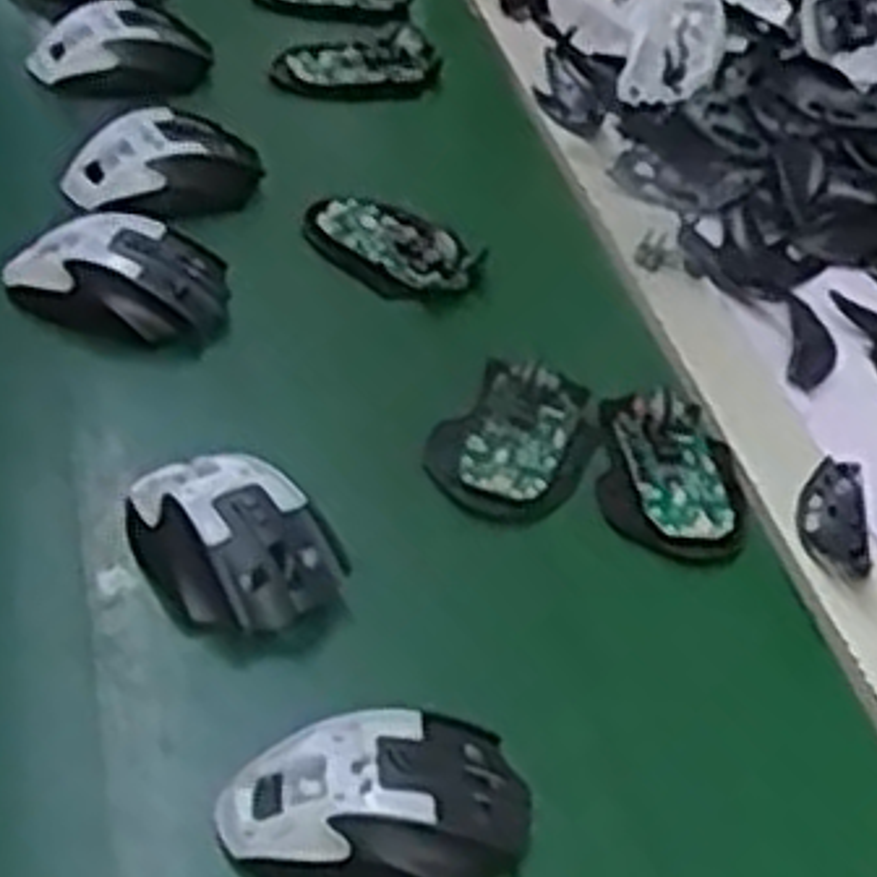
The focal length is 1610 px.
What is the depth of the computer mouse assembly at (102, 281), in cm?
85.9
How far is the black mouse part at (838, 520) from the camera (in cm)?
81.3
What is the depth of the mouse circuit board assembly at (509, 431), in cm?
81.2
